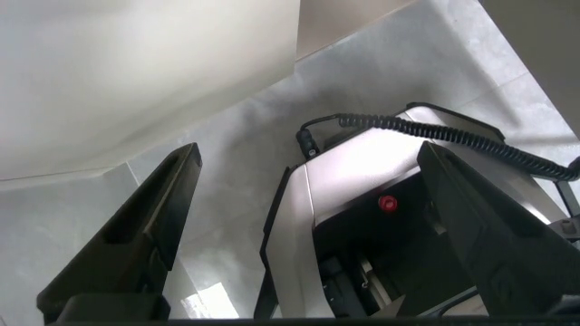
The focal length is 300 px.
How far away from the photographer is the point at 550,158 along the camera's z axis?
2.231ft

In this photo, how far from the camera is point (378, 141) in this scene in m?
0.45

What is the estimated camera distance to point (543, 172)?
488 mm

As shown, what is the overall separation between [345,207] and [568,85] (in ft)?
1.52

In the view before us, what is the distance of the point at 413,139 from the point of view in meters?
0.45

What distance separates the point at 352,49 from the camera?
26.88 inches

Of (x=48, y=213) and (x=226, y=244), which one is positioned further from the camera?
(x=226, y=244)

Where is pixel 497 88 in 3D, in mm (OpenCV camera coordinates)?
(486, -185, 678)

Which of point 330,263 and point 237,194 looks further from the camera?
point 237,194

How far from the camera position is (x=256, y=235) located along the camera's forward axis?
0.69 metres

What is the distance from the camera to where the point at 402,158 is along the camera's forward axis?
456 mm

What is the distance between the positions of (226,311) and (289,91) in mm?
539

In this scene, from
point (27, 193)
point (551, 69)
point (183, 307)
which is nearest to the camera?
point (27, 193)

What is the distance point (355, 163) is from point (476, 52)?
1.573 ft

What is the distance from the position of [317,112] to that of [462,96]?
1.117 feet

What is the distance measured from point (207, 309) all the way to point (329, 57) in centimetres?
65.9

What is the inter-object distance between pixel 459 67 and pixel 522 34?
0.503 ft

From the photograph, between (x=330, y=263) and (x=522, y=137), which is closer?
(x=330, y=263)

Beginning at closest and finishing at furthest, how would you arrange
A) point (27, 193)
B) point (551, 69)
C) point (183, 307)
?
point (27, 193)
point (551, 69)
point (183, 307)

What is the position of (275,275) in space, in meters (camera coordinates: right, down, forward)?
(-0.022, 0.181, 0.492)

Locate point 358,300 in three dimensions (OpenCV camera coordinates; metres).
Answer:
(0.122, 0.232, 0.513)

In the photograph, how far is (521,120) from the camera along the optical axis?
678 millimetres

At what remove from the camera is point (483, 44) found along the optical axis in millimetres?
675
